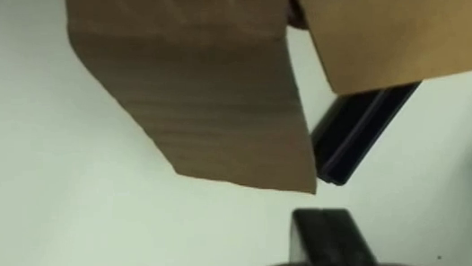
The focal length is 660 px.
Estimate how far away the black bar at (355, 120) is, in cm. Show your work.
True size ≈ 2.6 cm
Endpoints: (333, 103), (378, 137)
Apparent size = √((378 − 333)² + (137 − 103)²) = 56 px
Distance = focal length × true size / apparent size = 660 × 2.6 / 56 = 30.6 cm
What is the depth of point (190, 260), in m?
0.325
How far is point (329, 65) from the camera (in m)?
0.166
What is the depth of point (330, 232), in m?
0.153
